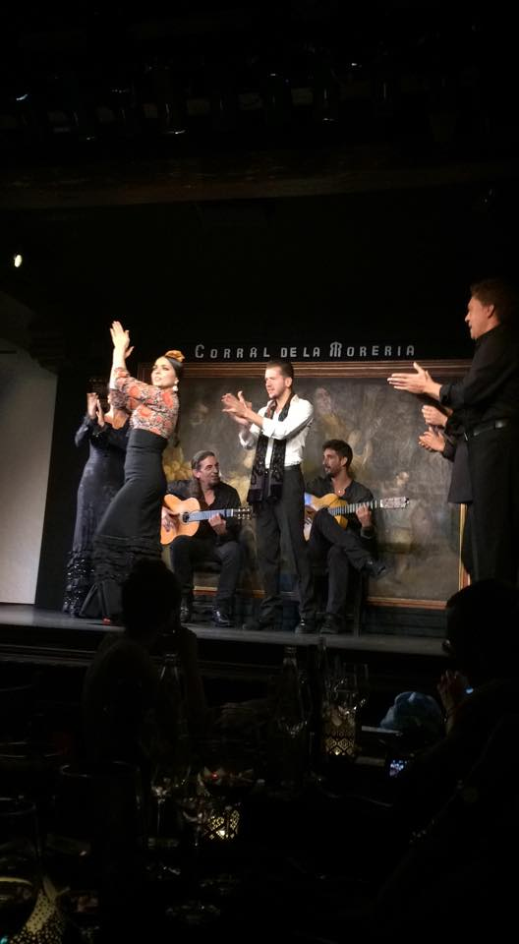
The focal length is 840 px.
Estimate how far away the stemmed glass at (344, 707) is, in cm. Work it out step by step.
Opposite edges: (348, 661), (340, 758)
True size ≈ 23.8 cm
Size in pixels = √((348 − 340)² + (758 − 661)²) = 97 px
Distance = focal length × true size ÷ size in pixels = 840 × 23.8 ÷ 97 = 206.1 cm
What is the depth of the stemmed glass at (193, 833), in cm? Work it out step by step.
Opposite edges: (199, 771), (193, 926)
True size ≈ 20.1 cm
Size in pixels = √((199 − 193)² + (926 − 771)²) = 155 px
Distance = focal length × true size ÷ size in pixels = 840 × 20.1 ÷ 155 = 108.9 cm
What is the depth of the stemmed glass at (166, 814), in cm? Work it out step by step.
Opposite edges: (172, 767), (160, 879)
True size ≈ 16.6 cm
Size in pixels = √((172 − 160)² + (879 − 767)²) = 113 px
Distance = focal length × true size ÷ size in pixels = 840 × 16.6 ÷ 113 = 123.4 cm
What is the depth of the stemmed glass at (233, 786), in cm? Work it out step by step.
Opposite edges: (249, 701), (218, 868)
True size ≈ 25.9 cm
Size in pixels = √((249 − 218)² + (868 − 701)²) = 170 px
Distance = focal length × true size ÷ size in pixels = 840 × 25.9 ÷ 170 = 128.0 cm
